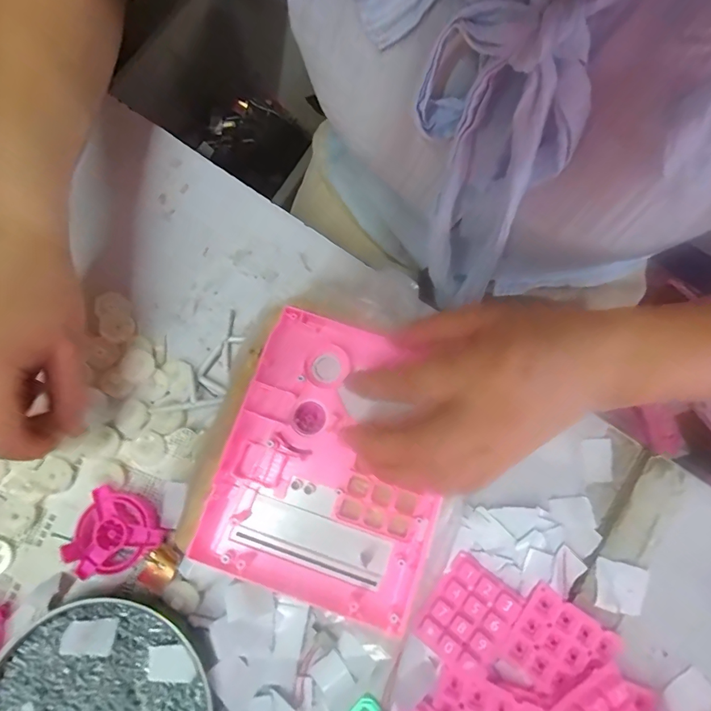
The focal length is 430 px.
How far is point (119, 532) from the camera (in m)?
0.262
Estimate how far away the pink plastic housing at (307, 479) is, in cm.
26.6
